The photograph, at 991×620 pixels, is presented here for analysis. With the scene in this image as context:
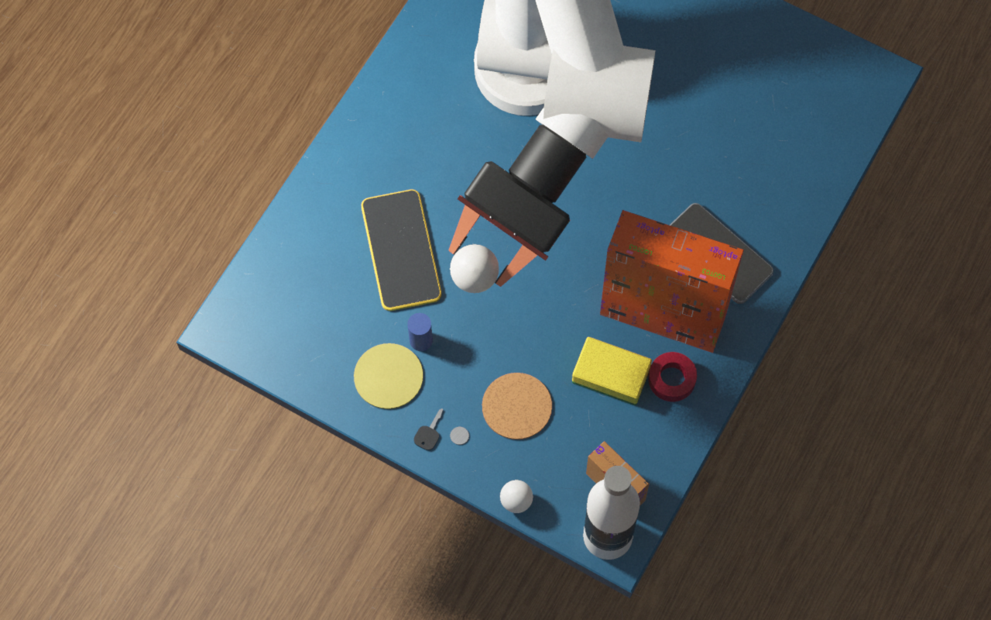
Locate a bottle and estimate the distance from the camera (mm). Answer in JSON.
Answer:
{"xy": [612, 514], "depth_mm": 2240}

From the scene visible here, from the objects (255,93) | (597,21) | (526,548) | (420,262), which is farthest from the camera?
(255,93)

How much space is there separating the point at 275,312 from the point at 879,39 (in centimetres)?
133.6

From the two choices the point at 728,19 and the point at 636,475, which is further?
the point at 728,19

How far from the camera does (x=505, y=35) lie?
2497 mm

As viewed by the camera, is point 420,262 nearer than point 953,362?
Yes

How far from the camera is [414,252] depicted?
8.309 feet

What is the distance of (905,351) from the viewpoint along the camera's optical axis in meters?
3.13

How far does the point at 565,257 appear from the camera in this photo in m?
2.54

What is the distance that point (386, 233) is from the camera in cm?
254.3

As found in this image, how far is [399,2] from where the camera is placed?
11.088ft

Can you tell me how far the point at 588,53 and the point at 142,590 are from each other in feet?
4.04

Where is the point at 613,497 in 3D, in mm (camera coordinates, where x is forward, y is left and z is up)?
(2203, -132, -210)

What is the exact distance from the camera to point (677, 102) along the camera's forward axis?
103.24 inches

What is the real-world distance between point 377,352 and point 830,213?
2.018 feet

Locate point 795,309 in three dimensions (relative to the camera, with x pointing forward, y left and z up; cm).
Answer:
(316.0, -48.1, 0.1)

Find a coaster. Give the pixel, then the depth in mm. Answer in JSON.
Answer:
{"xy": [388, 376], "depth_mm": 2473}

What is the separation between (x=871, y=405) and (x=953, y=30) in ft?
2.30

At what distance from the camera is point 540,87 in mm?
2592
